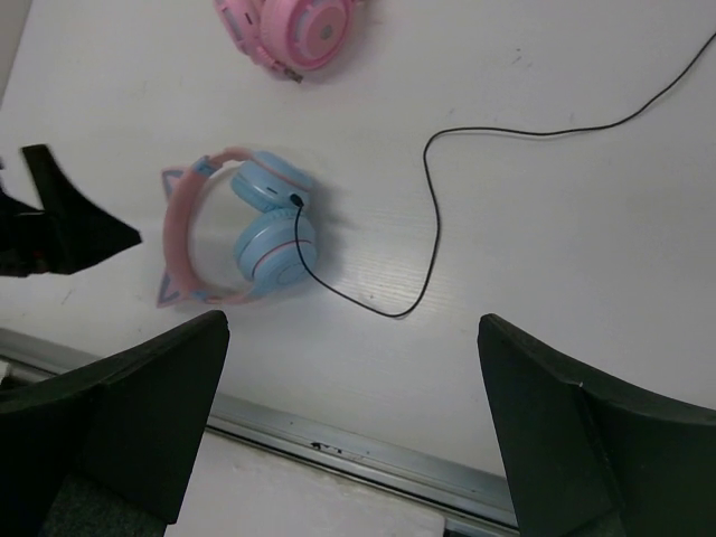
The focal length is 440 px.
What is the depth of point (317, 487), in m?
0.43
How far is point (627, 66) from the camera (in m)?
0.41
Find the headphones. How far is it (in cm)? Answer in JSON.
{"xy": [272, 185], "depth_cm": 42.8}
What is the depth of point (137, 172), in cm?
59.0
